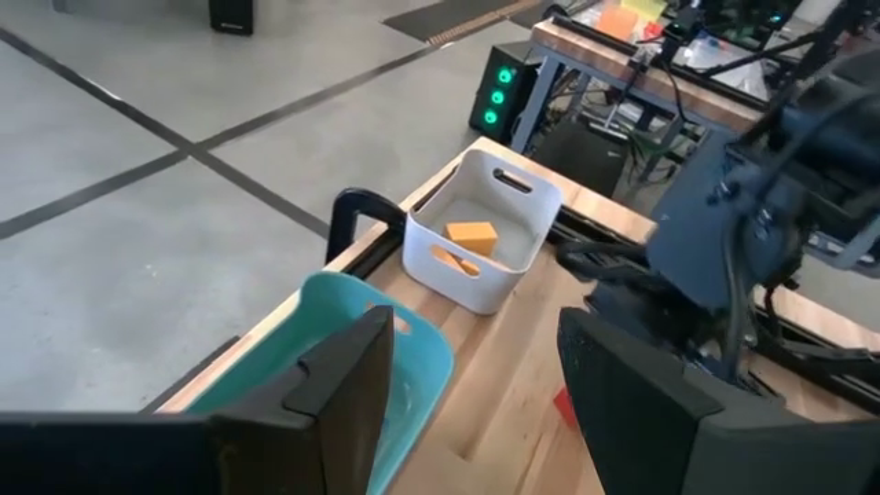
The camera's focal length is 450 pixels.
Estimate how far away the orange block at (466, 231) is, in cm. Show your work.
Actual size ≈ 6.2 cm
Edges: (448, 224), (495, 243)
Size in pixels = √((495 − 448)² + (243 − 224)²) = 51 px
Depth = focal length × actual size / size in pixels = 450 × 6.2 / 51 = 54.7 cm
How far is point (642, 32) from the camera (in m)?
1.51
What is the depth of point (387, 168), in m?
2.06
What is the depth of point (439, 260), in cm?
45.7
